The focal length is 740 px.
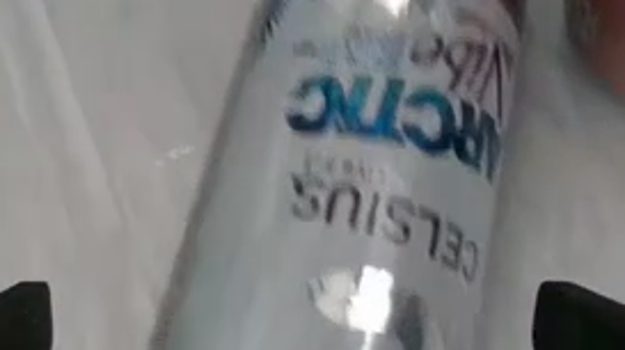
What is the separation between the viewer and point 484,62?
0.137 meters

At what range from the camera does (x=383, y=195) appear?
123 mm

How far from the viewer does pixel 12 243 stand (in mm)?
203

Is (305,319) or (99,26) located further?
(99,26)

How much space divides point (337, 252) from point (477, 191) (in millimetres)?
28

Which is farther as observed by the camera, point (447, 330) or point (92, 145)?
point (92, 145)

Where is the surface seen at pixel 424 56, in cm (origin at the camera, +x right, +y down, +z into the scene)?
(1.9, -2.1, 13.4)

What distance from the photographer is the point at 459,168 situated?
0.128 m

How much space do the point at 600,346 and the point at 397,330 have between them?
1.20 inches

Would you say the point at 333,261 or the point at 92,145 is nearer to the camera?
the point at 333,261

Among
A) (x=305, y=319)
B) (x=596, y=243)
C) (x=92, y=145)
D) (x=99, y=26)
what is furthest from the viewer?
(x=99, y=26)

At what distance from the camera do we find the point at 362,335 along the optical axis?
11.4 centimetres

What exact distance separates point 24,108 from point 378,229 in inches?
5.82

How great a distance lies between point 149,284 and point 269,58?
2.98 inches

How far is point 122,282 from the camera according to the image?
0.624ft

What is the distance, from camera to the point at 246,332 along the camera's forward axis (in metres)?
0.118

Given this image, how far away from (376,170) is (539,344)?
3.6cm

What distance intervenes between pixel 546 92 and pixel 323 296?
0.327ft

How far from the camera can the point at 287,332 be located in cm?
11.5

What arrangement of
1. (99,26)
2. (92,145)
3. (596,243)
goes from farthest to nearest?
(99,26), (92,145), (596,243)

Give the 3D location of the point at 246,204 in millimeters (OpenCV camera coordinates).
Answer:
(-12, 5, 130)

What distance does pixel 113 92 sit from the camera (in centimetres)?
21.9

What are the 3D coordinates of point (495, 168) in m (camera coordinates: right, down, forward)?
(0.032, -0.001, 0.136)
